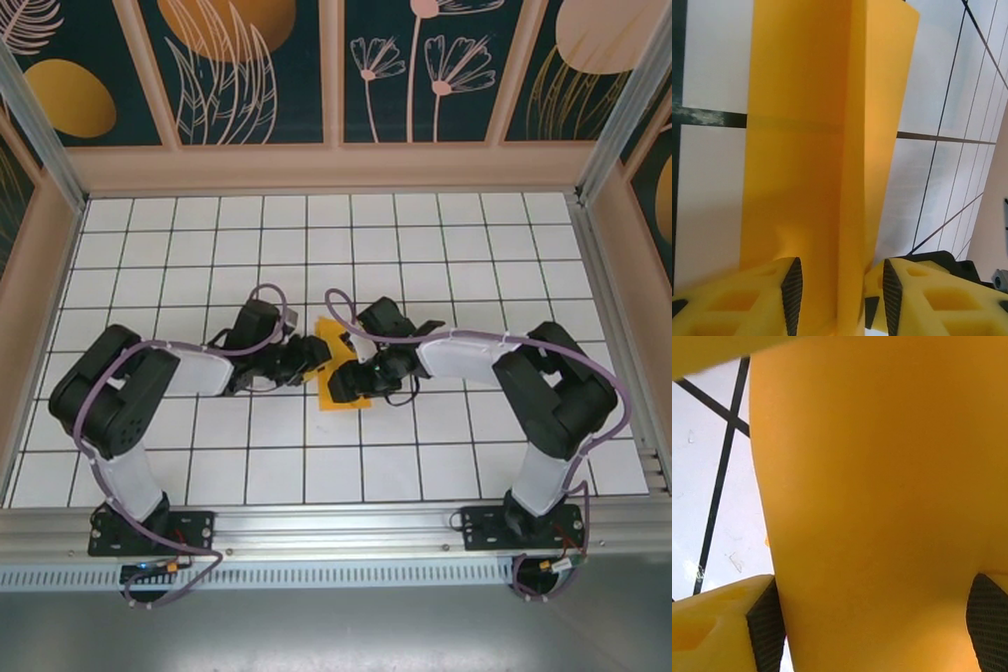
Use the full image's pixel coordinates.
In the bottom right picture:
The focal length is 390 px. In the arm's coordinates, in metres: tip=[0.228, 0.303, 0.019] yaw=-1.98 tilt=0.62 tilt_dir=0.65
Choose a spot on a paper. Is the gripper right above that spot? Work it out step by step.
Paper: pixel (974, 404)
Where the gripper would land: (884, 592)
Offset right in the image ≈ 0.019 m
Offset up in the image ≈ 0.044 m
Image right, in the arm's axes = (cos(yaw), sin(yaw)) = (cos(-1.98), sin(-1.98)) = (-0.398, -0.917)
Image up, in the arm's axes = (-sin(yaw), cos(yaw)) = (0.917, -0.398)
Move = offset right × image right + offset up × image up = 0.019 × (-0.398, -0.917) + 0.044 × (0.917, -0.398) = (0.033, -0.035) m
New position = tip + move = (0.228, 0.303) + (0.033, -0.035) = (0.261, 0.268) m
Distance to move = √(0.033² + (-0.035)²) = 0.048 m
Lined up (within 0.02 m)? 0.048 ≥ 0.02, so no
